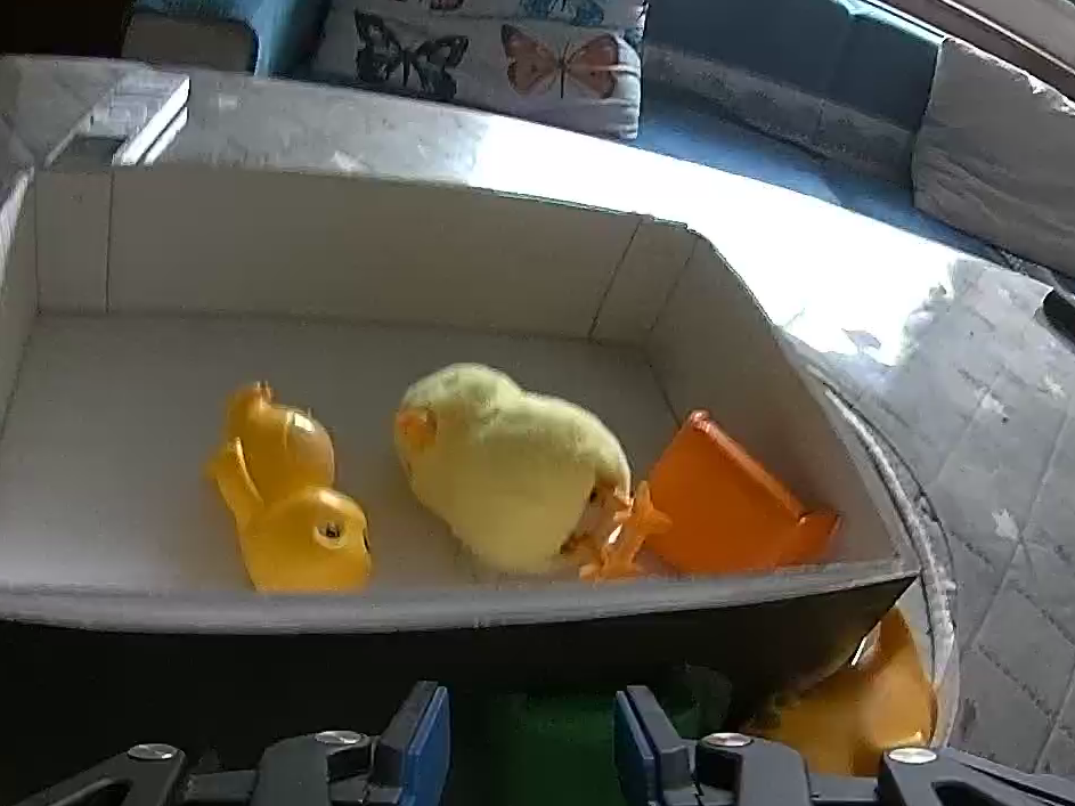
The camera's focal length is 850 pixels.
The real-world width of the yellow plush chick at (511, 465) is close to 2 in.
As the crow flies, the yellow plush chick at (511, 465) to the orange toy at (732, 517) is 3 in.
As far as I can tell, the orange toy at (732, 517) is 11 in from the camera.
